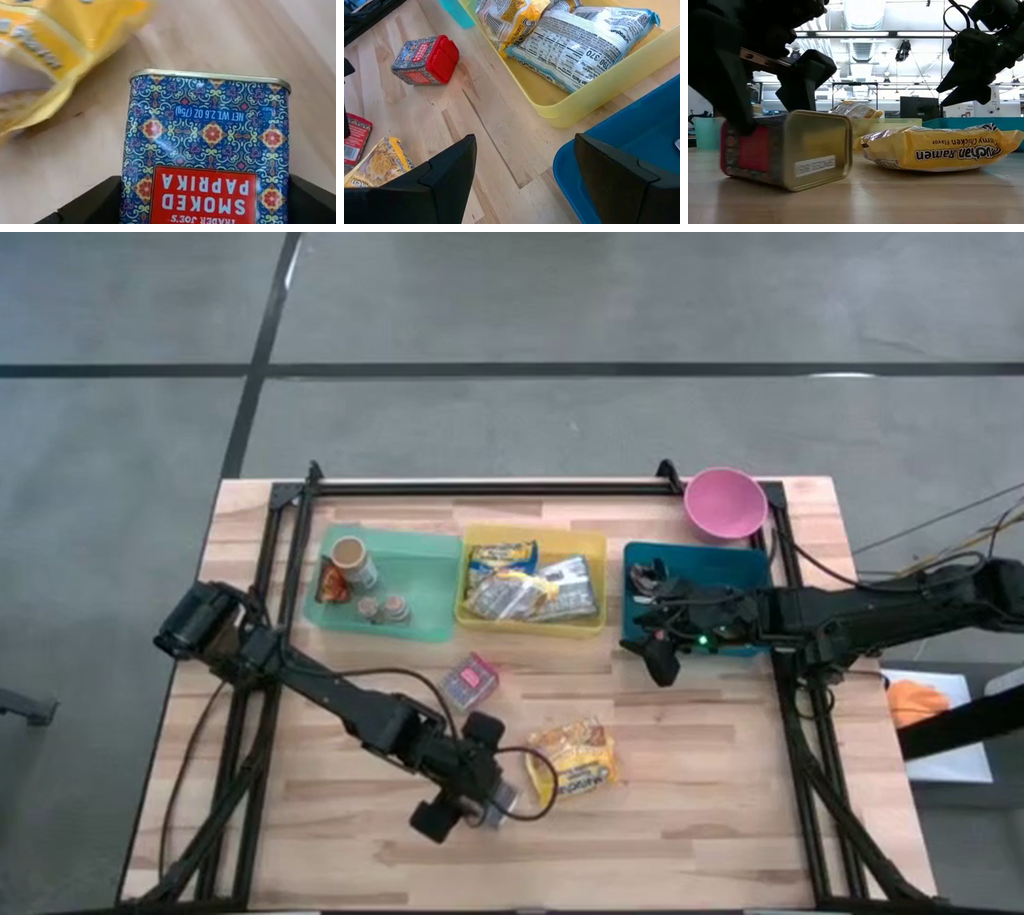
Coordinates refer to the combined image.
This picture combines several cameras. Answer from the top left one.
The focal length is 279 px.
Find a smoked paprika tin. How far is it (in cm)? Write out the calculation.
Position in the image: (206, 174)
Opposite edges: (122, 179), (288, 180)
Size in pixels = sqrt((288 - 122)**2 + (180 - 179)**2) = 166 px
Physical size ~ 5.6 cm
Distance from the camera = focal length * physical size / size in pixels = 279 * 5.6 / 166 = 9.4 cm
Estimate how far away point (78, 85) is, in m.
0.155
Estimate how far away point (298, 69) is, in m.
0.156
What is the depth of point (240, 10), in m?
0.163
